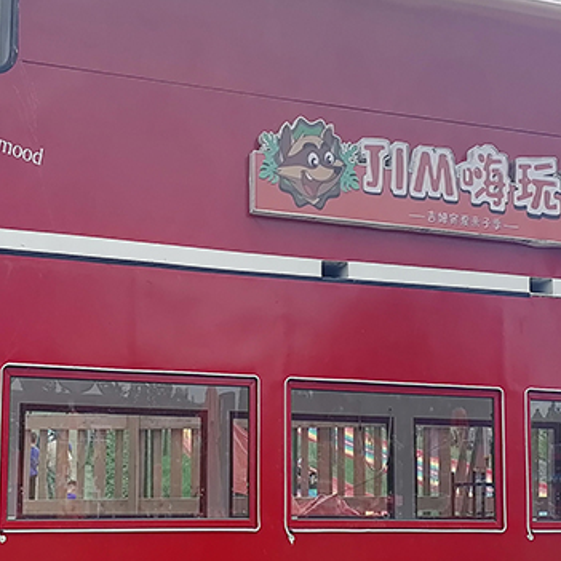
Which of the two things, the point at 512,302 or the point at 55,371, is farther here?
the point at 512,302

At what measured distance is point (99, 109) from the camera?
19.1 feet

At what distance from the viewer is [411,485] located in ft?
19.8

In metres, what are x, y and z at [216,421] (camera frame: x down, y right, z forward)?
(0.80, -0.36, 5.71)

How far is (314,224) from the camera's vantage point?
6.14 metres

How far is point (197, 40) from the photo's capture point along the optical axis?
6109mm

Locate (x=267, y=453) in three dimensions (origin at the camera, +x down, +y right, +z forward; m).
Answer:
(0.98, -0.07, 5.71)

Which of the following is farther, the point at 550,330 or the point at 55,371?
the point at 550,330

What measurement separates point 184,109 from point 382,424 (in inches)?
85.9

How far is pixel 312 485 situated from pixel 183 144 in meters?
2.10

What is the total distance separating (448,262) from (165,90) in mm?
2010

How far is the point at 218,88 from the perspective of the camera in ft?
20.0

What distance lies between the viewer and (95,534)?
17.5ft

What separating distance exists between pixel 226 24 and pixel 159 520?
2.92 meters

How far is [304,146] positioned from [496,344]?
1.72 meters

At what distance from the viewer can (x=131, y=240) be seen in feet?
18.8

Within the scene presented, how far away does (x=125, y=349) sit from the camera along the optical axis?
18.3ft

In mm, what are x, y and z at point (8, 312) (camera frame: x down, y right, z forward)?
(174, -1443, 5429)

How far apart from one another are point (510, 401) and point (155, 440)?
89.8 inches

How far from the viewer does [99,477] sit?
5.42 metres
